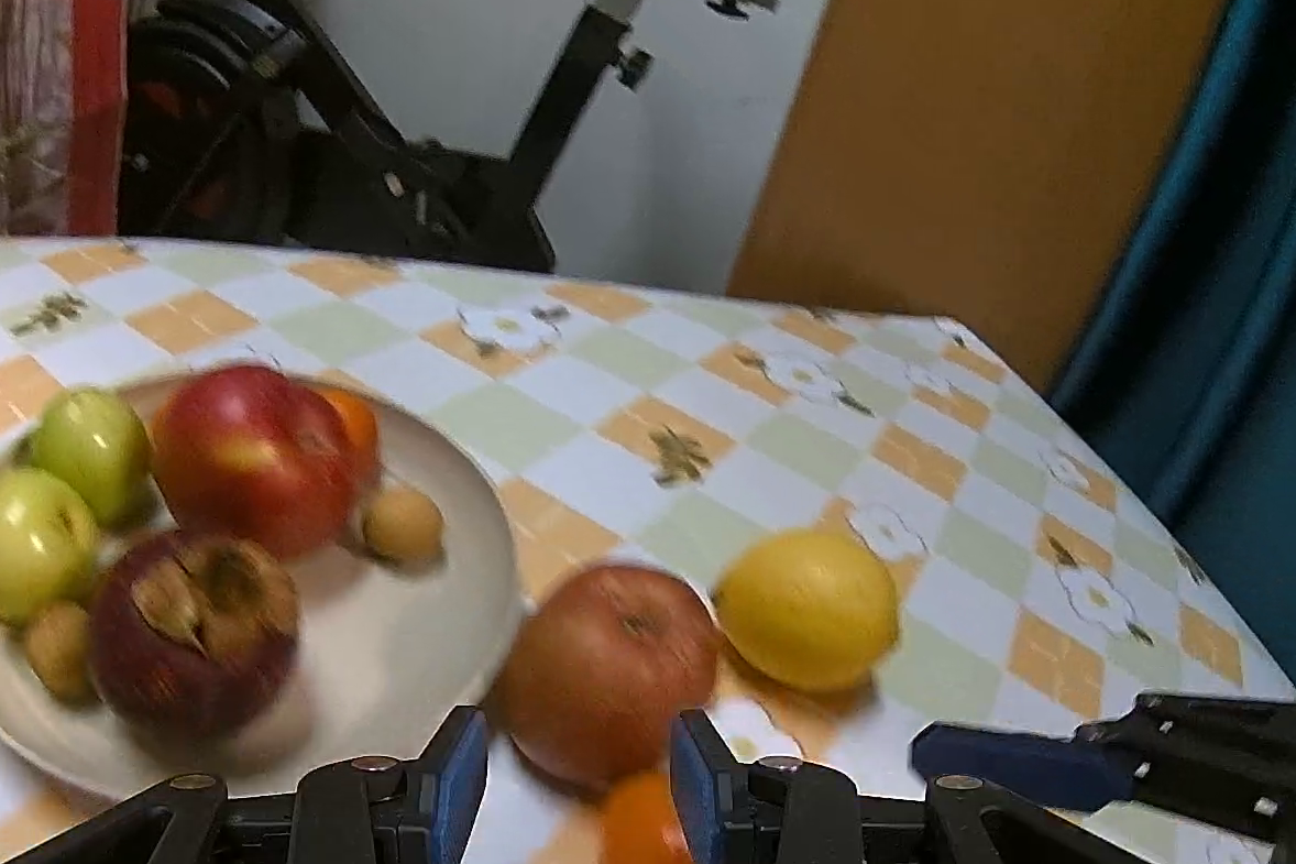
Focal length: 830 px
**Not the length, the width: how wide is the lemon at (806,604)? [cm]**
Roughly 5.8 cm

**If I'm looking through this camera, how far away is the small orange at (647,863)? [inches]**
Roughly 7.7 in

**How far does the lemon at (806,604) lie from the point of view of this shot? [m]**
Roughly 0.256 m

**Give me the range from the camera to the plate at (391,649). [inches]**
Roughly 10.0 in

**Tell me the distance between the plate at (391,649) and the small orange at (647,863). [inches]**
Roughly 4.2 in

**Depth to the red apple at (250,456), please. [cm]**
Roughly 22.5 cm

